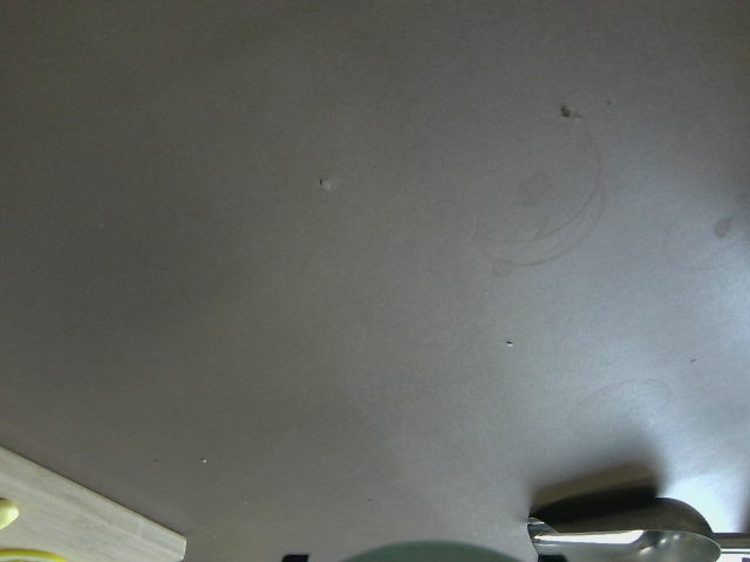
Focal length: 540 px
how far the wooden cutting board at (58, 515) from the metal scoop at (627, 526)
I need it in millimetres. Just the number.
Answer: 401
